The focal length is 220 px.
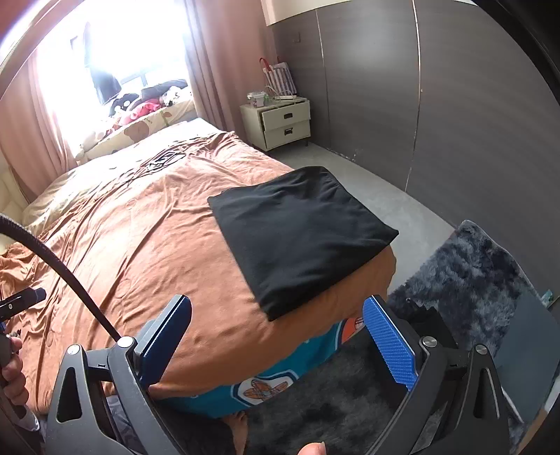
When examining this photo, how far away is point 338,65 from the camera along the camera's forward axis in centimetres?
121.8

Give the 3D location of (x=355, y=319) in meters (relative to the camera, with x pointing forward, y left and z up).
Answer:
(0.488, -0.188, -0.196)

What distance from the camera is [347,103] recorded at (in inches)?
54.52

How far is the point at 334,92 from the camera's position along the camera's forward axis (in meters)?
1.439

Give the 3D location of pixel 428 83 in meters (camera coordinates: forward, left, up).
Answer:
(0.713, -0.760, 0.776)

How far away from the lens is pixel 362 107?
1276 millimetres

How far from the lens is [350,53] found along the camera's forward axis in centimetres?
104.9

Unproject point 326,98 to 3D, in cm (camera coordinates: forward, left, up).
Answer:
(156.5, -40.8, 116.2)

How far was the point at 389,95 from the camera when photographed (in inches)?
39.37

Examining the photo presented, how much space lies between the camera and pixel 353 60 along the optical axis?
1.072m

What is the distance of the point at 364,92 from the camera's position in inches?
46.25

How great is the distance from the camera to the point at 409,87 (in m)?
0.840
